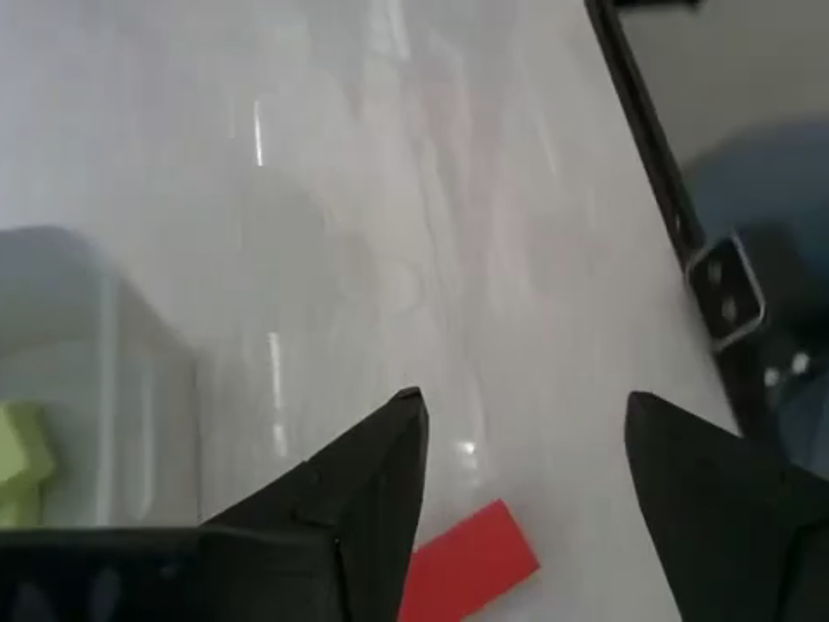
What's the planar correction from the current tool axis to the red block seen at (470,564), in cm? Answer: Left by 1.3 cm, down by 10.9 cm
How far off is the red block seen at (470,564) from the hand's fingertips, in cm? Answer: Approximately 13.3 cm
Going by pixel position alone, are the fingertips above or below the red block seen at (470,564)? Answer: Above
